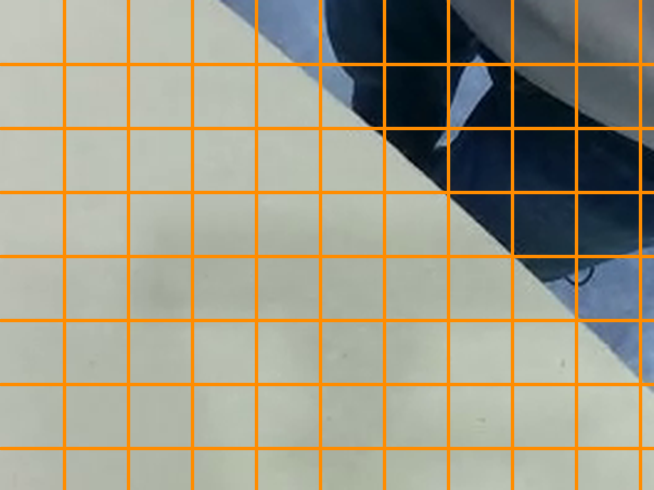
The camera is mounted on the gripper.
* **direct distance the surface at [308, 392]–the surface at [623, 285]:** 1.134 metres.
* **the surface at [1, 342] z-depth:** 0.170 metres.
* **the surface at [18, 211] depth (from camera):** 0.172 metres.
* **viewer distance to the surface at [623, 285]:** 1.229 metres.
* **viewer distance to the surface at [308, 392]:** 0.175 metres.
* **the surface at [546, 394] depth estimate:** 0.179 metres.
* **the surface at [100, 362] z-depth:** 0.172 metres.
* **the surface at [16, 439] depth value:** 0.169 metres.
